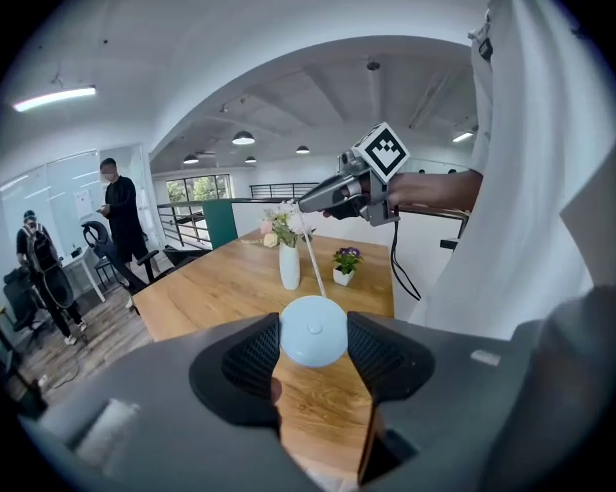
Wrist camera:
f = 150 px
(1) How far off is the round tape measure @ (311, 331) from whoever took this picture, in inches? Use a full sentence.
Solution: From the viewpoint of this photo, the round tape measure @ (311, 331) is 3.5 inches away.
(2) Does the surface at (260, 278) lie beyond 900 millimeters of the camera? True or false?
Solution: False
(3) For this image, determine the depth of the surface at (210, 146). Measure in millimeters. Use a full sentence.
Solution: From the viewpoint of this photo, the surface at (210, 146) is 4736 millimeters away.
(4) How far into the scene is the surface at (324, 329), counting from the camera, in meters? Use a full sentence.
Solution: The depth of the surface at (324, 329) is 0.091 meters.
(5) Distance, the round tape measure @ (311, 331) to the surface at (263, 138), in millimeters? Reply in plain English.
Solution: Straight-line distance, the round tape measure @ (311, 331) to the surface at (263, 138): 7855 millimeters.
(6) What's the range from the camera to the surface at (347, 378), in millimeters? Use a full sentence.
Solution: The surface at (347, 378) lies at roughly 275 millimeters from the camera.
